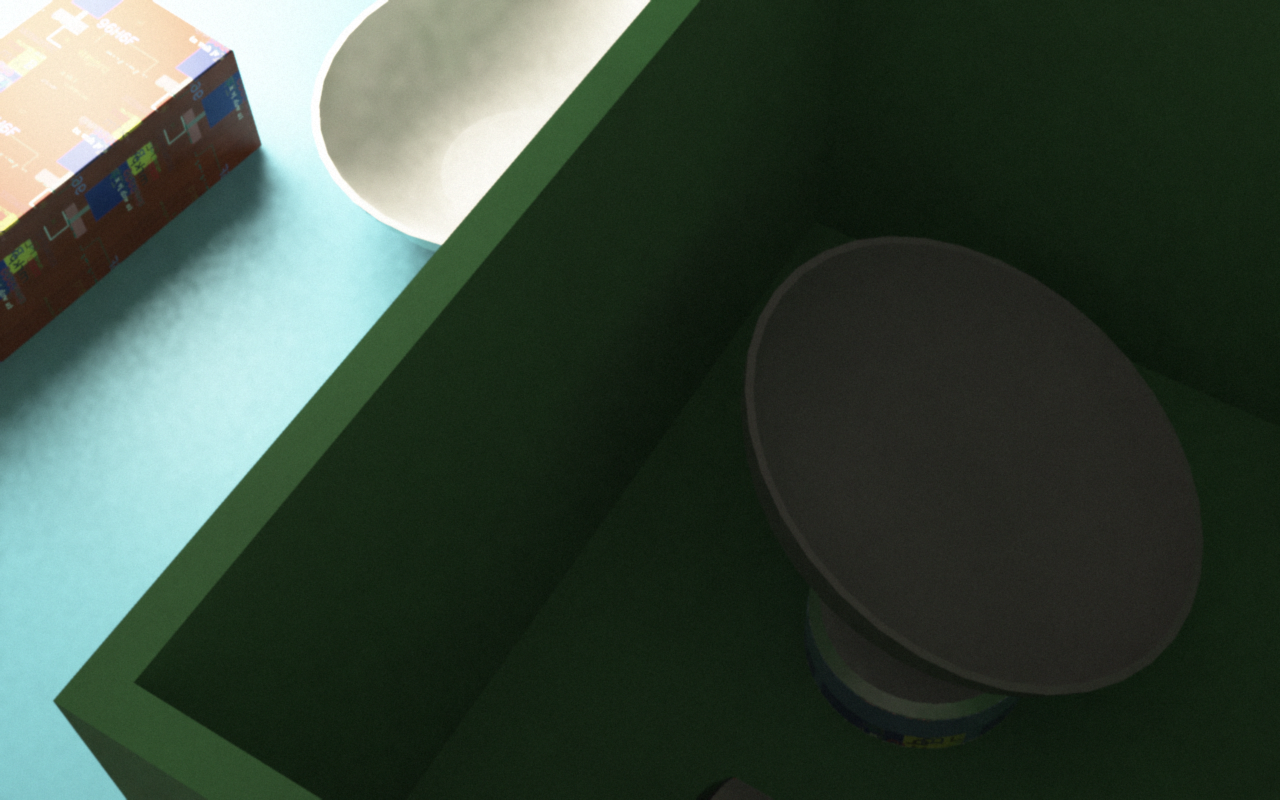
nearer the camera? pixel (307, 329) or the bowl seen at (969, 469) The bowl seen at (969, 469).
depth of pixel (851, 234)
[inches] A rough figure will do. Roughly 30 inches.
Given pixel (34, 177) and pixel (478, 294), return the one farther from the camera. pixel (34, 177)
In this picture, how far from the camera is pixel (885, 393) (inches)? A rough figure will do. I'd say 25 inches.
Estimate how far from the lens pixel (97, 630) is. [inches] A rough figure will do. Its depth is about 26 inches.
